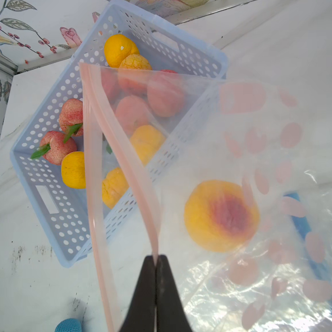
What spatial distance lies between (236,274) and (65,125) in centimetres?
35.0

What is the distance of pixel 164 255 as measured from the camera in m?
0.093

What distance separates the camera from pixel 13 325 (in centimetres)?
39.0

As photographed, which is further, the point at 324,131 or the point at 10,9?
the point at 10,9

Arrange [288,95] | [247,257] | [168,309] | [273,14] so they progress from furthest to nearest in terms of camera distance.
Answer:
[273,14] > [288,95] > [247,257] > [168,309]

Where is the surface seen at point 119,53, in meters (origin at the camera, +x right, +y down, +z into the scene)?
(-0.081, -0.182, 0.323)

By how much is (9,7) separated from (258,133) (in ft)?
1.833

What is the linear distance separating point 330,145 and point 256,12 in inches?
8.79

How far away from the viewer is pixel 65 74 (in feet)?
1.090

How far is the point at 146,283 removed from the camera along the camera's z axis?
76 millimetres

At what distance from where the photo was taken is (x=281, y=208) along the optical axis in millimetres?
254

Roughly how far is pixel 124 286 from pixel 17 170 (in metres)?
0.267

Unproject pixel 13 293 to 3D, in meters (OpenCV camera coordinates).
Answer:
(-0.331, 0.256, 0.405)

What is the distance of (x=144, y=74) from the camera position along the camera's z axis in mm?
300

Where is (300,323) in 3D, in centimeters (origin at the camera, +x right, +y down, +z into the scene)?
(14.7, 16.2, 23.0)

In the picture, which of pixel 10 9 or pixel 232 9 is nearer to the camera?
pixel 232 9

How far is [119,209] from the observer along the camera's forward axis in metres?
0.265

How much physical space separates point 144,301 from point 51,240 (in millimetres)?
277

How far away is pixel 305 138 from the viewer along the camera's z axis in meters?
0.260

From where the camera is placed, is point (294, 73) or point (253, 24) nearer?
point (294, 73)

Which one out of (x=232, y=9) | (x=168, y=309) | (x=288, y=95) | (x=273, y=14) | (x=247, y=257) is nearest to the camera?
(x=168, y=309)

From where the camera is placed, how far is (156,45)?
320 millimetres

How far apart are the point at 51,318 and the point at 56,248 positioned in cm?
18.3
